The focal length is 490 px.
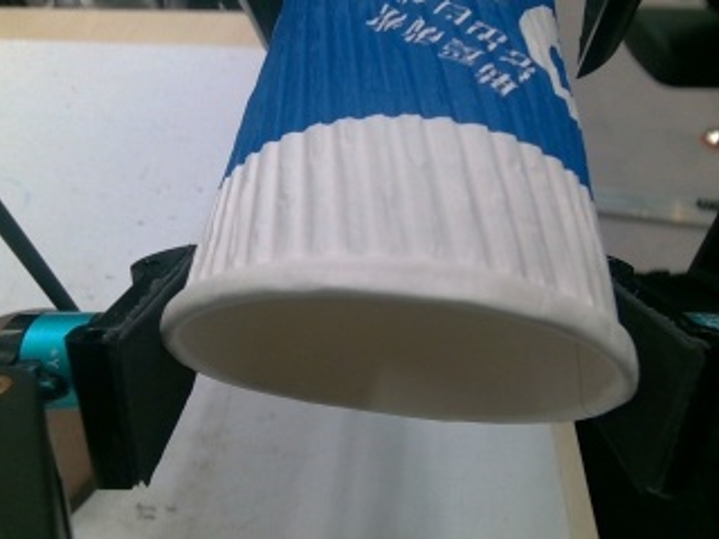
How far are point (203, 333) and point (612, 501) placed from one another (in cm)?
19.0

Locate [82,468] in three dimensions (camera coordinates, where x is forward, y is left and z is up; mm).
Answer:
(188, 111, -80)

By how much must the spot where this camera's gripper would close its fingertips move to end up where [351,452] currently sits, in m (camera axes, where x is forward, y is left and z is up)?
(0.090, 0.006, -0.069)

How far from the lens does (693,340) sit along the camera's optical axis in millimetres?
73

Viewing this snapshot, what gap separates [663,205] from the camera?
134.5 cm

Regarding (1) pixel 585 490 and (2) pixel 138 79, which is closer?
(1) pixel 585 490

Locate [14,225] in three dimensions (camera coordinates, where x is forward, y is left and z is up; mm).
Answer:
(154, 114, 15)

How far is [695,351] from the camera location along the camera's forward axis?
0.235ft

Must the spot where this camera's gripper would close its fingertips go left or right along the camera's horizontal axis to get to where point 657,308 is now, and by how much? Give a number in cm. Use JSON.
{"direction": "right", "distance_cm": 4.5}

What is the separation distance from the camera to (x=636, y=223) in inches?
51.07

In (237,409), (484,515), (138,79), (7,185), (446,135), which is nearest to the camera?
(446,135)

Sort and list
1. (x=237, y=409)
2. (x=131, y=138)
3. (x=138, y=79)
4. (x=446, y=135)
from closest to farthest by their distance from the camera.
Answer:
1. (x=446, y=135)
2. (x=237, y=409)
3. (x=131, y=138)
4. (x=138, y=79)

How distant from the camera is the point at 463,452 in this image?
20.5 centimetres

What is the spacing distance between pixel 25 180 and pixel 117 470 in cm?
30.9

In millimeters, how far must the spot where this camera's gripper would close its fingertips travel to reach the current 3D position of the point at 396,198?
58

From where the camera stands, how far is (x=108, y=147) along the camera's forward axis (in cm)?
33.2

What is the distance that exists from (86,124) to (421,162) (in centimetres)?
37.0

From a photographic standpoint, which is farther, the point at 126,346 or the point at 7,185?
the point at 7,185

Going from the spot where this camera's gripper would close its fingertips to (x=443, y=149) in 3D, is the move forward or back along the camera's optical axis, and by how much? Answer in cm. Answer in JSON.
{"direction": "back", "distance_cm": 5.2}

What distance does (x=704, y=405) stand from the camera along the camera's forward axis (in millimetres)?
73

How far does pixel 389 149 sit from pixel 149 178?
0.954 ft

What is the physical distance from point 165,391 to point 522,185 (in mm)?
66

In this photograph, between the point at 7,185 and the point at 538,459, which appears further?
the point at 7,185

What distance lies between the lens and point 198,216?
0.950 ft

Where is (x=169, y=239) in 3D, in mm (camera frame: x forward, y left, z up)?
(278, 111, 18)

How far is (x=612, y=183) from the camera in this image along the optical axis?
4.567 ft

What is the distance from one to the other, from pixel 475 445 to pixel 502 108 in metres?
0.17
